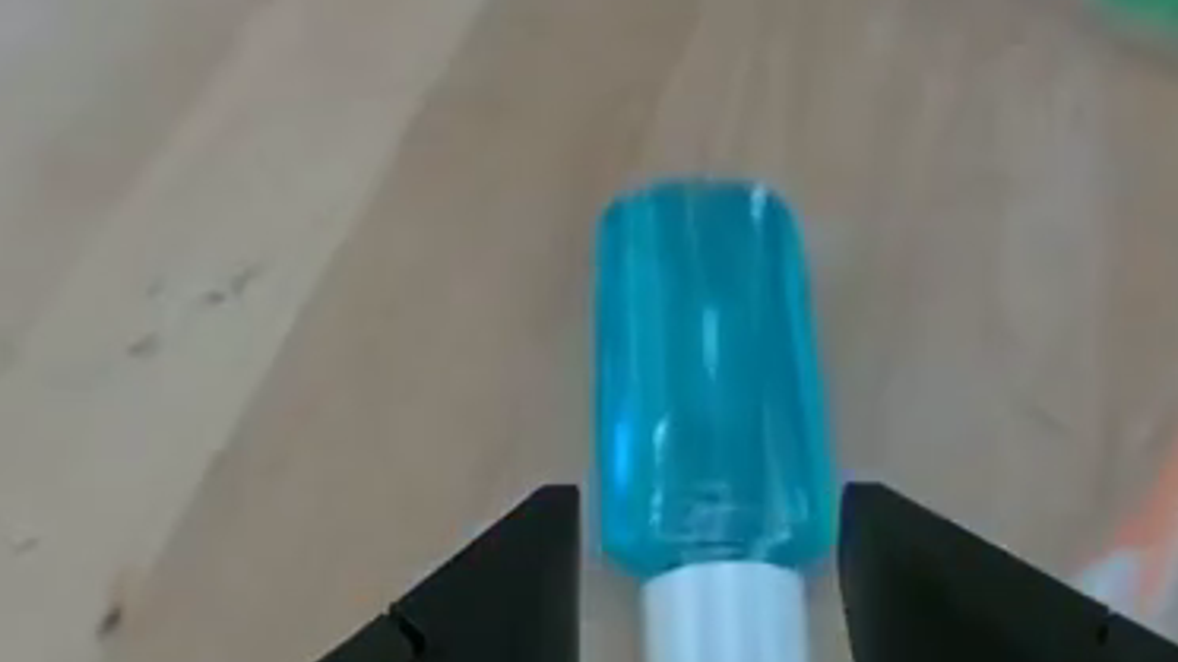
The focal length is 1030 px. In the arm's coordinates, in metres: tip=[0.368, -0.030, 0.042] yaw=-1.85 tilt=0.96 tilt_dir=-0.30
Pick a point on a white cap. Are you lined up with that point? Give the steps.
White cap: pixel (723, 609)
Going straight down, the gripper lands at: (683, 615)
Error right in the image ≈ 0.005 m
Error up in the image ≈ 0.001 m
Image right, in the arm's axes = (cos(yaw), sin(yaw)) = (cos(-1.85), sin(-1.85)) = (-0.276, -0.961)
Image up, in the arm's axes = (-sin(yaw), cos(yaw)) = (0.961, -0.276)
Move = error right · image right + error up · image up = 0.005 · (-0.276, -0.961) + 0.001 · (0.961, -0.276) = (0.000, -0.005) m
New position = tip + move = (0.368, -0.030) + (0.000, -0.005) = (0.368, -0.035) m
Distance to move = √(0.000² + (-0.005)²) = 0.005 m
Lined up (within 0.02 m)? 0.005 < 0.02, so yes
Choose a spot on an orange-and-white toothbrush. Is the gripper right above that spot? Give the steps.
Orange-and-white toothbrush: pixel (1154, 578)
Going straight down, the gripper lands at: (683, 615)
Error right in the image ≈ 0.069 m
Error up in the image ≈ 0.009 m
Image right, in the arm's axes = (cos(yaw), sin(yaw)) = (cos(-1.85), sin(-1.85)) = (-0.276, -0.961)
Image up, in the arm's axes = (-sin(yaw), cos(yaw)) = (0.961, -0.276)
Move = error right · image right + error up · image up = 0.069 · (-0.276, -0.961) + 0.009 · (0.961, -0.276) = (-0.010, -0.069) m
New position = tip + move = (0.368, -0.030) + (-0.010, -0.069) = (0.358, -0.099) m
Distance to move = √((-0.010)² + (-0.069)²) = 0.070 m
Lined up (within 0.02 m)? 0.070 ≥ 0.02, so no
